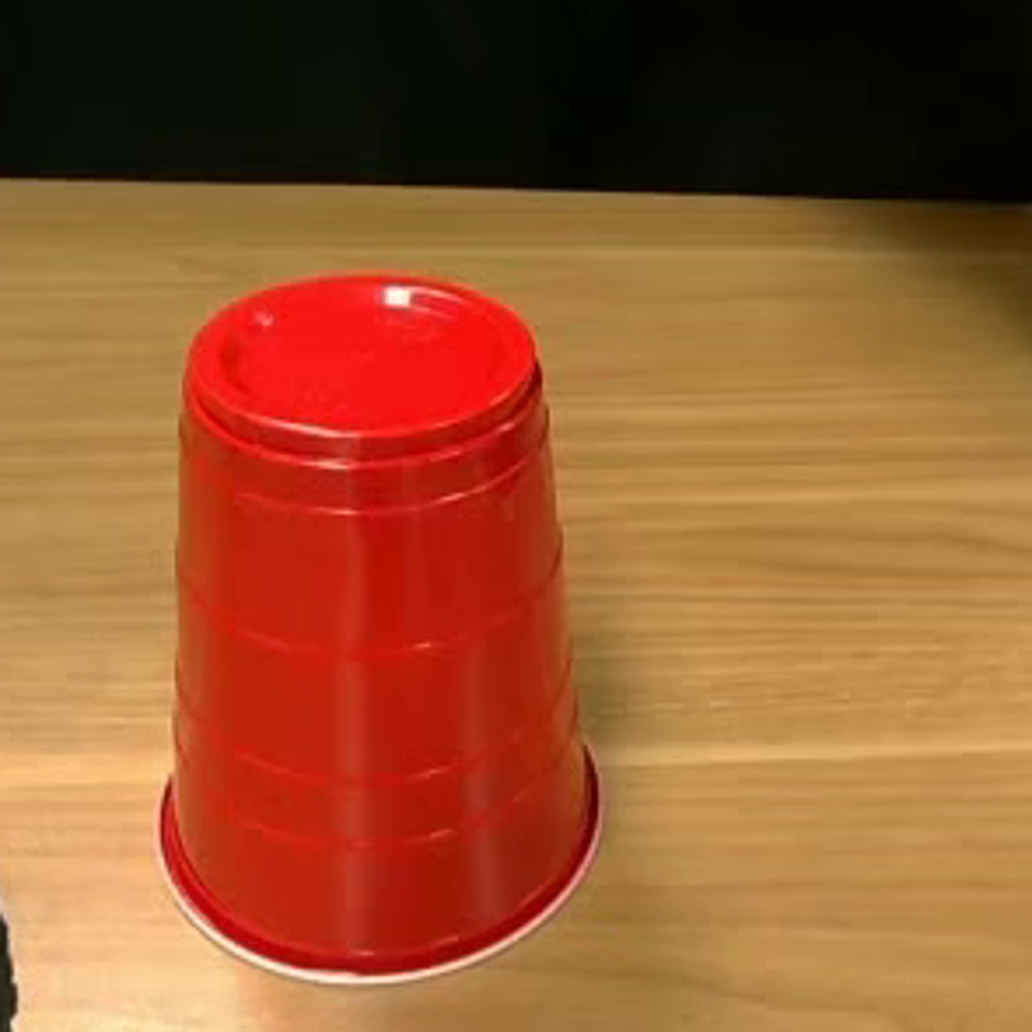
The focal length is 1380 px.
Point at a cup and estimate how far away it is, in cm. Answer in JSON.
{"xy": [383, 795], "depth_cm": 24.8}
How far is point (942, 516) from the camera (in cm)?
41.5
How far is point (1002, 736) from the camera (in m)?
0.333
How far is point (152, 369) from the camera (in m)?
0.454
